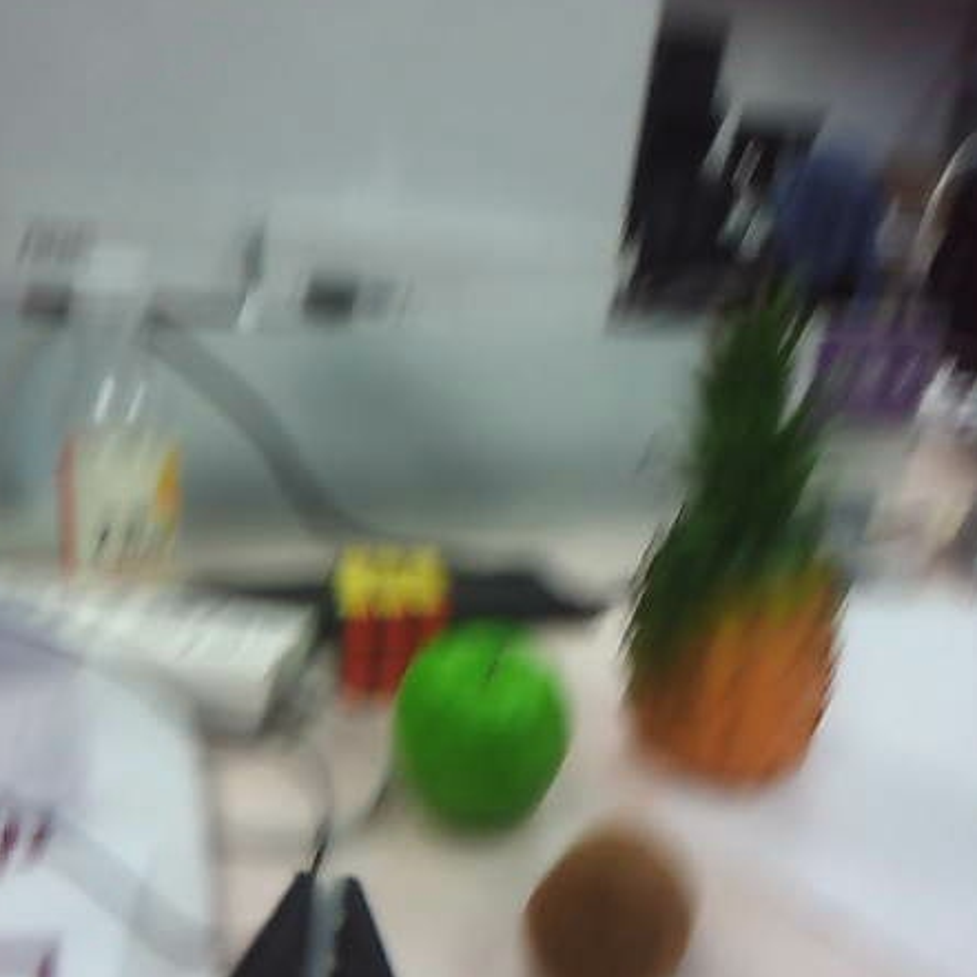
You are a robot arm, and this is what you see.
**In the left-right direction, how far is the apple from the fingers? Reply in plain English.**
That's 30 millimeters to the right.

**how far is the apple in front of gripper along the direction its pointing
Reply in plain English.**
Roughly 256 millimeters.

